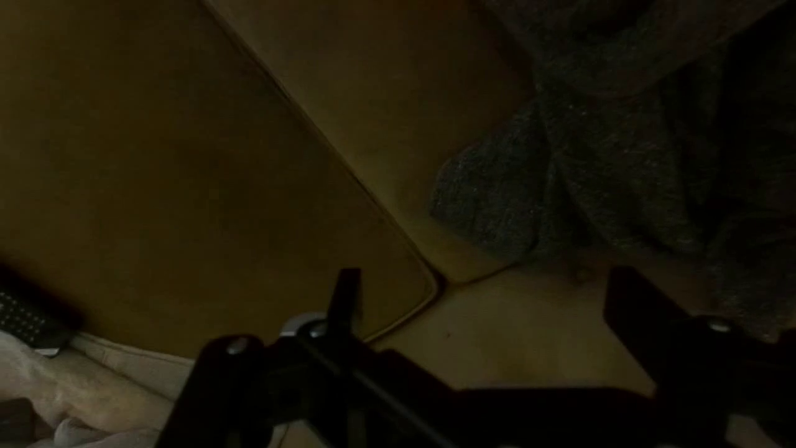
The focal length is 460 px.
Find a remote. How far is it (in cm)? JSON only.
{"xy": [28, 323], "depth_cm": 48.1}
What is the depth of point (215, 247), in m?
0.49
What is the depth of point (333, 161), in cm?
46.4
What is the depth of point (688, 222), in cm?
32.9
